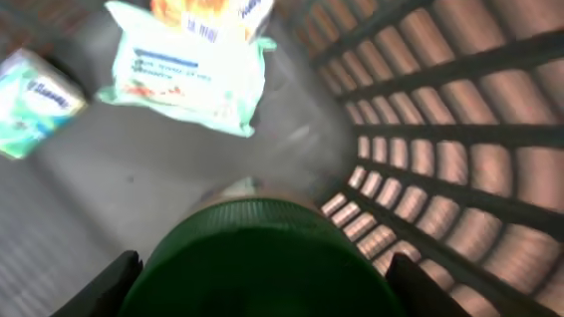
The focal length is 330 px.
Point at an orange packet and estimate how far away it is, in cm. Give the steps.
Position in the image: (210, 3)
Endpoints: (152, 10), (270, 10)
Size in pixels = 270 - 152 = 118 px
Real size ≈ 8.4 cm
Depth = focal length × real size / size in pixels = 330 × 8.4 / 118 = 23.5 cm
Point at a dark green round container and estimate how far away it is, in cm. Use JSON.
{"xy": [260, 268], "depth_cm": 6.9}
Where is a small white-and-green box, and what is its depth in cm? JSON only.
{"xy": [16, 105], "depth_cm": 22.2}
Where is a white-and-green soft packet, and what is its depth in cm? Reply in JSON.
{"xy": [191, 74], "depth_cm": 24.0}
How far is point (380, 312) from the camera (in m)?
0.070
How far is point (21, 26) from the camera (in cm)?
20.4
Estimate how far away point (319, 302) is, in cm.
7.0
